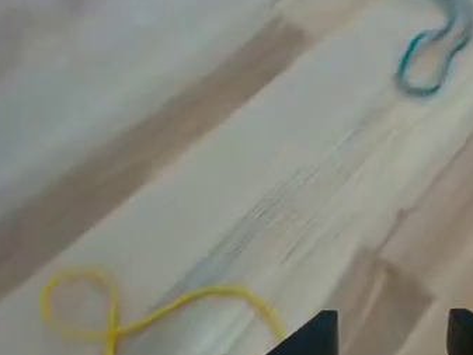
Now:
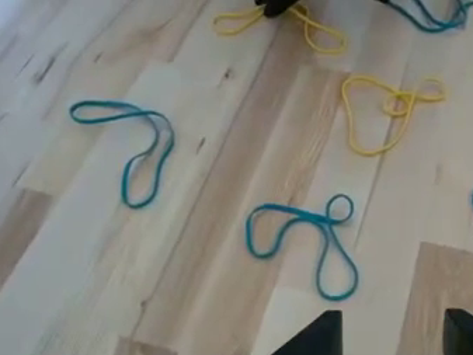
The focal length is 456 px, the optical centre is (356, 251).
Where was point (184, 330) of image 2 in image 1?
[448, 270]
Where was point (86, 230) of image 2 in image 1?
[346, 93]
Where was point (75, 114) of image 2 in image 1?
out of view
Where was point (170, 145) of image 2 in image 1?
[466, 37]
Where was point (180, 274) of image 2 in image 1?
[455, 196]
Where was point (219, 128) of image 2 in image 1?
out of view
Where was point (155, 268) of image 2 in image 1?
[423, 175]
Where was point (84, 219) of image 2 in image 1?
[347, 79]
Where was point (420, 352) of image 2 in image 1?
out of view
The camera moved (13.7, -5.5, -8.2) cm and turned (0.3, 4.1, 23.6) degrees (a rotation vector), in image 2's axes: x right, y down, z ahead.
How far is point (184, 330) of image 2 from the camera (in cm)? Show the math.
Match in image 1: (448, 270)
Lens distortion: small
With the camera's turn undone = (448, 270) rotated by (-0.3, -4.1, -23.6) degrees = (416, 241)
Shift in x = 416 - 184 = 232 px
Pixels from centre = 416 - 356 = 60 px
Depth = (focal length · move right - pixels from centre · move ahead) / shift = (456 · 13.7 - 60 · (-8.2)) / 232 = (6247.2 - (-492)) / 232 = 6739.2 / 232 = 29.0 cm
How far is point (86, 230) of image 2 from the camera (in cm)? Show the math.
Match in image 1: (346, 93)
Lens distortion: small
With the camera's turn undone = (346, 93) rotated by (-0.3, -4.1, -23.6) degrees = (252, 118)
Shift in x = 252 - 86 = 166 px
Pixels from centre = 252 - 356 = -104 px
Depth = (focal length · move right - pixels from centre · move ahead) / shift = (456 · 13.7 - (-104) · (-8.2)) / 166 = (6247.2 - 852.8) / 166 = 5394.4 / 166 = 32.5 cm
